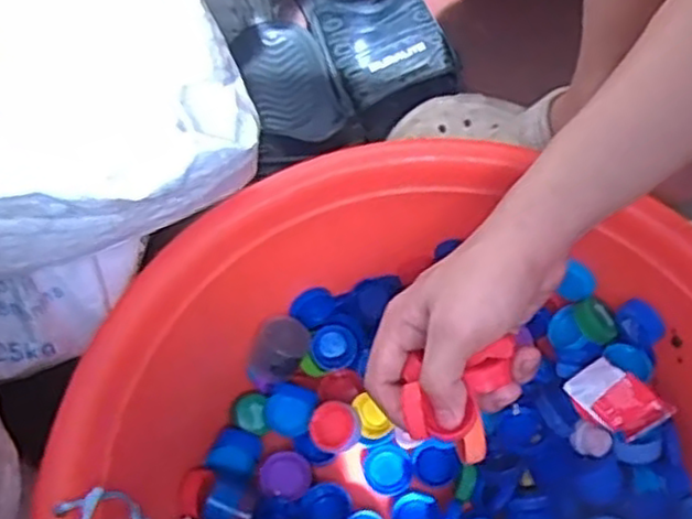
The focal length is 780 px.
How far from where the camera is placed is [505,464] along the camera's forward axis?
1.503 feet

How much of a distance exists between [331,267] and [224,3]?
23.7cm

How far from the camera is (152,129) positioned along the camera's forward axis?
1.206 ft

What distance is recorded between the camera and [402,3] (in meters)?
0.603

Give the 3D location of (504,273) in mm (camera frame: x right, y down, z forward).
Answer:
(77, 7, 375)

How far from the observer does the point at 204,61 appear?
0.370 m

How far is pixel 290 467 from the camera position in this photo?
1.634 ft

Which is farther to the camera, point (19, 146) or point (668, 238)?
point (668, 238)

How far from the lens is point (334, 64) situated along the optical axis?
0.615 meters

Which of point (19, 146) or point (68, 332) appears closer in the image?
point (19, 146)

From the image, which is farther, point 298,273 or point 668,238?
point 298,273

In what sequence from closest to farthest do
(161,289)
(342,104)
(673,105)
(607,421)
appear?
(673,105), (161,289), (607,421), (342,104)

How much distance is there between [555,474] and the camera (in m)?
0.476

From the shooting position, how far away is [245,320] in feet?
1.621

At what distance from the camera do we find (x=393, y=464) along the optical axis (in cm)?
50.3

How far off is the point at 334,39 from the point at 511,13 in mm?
173

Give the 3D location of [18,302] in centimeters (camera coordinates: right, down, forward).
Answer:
(-17.8, 2.3, 43.4)

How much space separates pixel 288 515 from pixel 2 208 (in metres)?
0.248

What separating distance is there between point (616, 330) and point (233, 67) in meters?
0.275

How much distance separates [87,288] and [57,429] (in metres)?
0.093

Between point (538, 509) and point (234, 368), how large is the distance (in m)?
0.210

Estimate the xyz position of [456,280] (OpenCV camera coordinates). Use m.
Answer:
(0.055, 0.010, 0.385)

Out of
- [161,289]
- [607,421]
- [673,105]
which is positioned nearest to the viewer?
[673,105]
